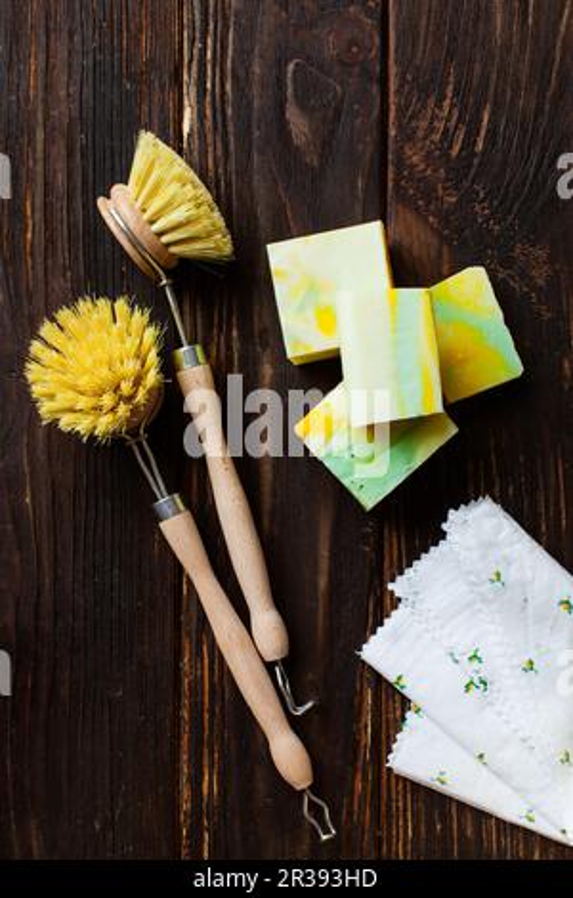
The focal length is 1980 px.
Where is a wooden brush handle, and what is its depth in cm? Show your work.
Location: (235, 514)
Opposite edges: (193, 369), (277, 660)
Size in pixels = sqrt((277 - 193)^2 + (660 - 369)^2) = 303 px
Physical size ≈ 12.8 cm
Distance = focal length * physical size / size in pixels = 1980 * 12.8 / 303 = 83.6 cm
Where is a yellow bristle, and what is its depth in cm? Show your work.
Location: (96, 367)
Opposite edges: (67, 430), (127, 299)
Size in pixels = sqrt((127 - 67)^2 + (430 - 299)^2) = 144 px
Physical size ≈ 6.0 cm
Distance = focal length * physical size / size in pixels = 1980 * 6.0 / 144 = 82.5 cm
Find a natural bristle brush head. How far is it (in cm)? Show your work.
Location: (165, 211)
Opposite edges: (132, 165), (203, 262)
Size in pixels = sqrt((203 - 132)^2 + (262 - 165)^2) = 120 px
Physical size ≈ 5.1 cm
Distance = focal length * physical size / size in pixels = 1980 * 5.1 / 120 = 84.2 cm
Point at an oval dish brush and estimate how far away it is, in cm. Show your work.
Location: (155, 247)
Opposite edges: (144, 132), (293, 711)
Size in pixels = sqrt((293 - 144)^2 + (711 - 132)^2) = 598 px
Physical size ≈ 25.2 cm
Distance = focal length * physical size / size in pixels = 1980 * 25.2 / 598 = 83.4 cm
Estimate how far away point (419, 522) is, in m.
0.853
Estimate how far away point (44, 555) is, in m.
0.862
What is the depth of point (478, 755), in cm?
83.7
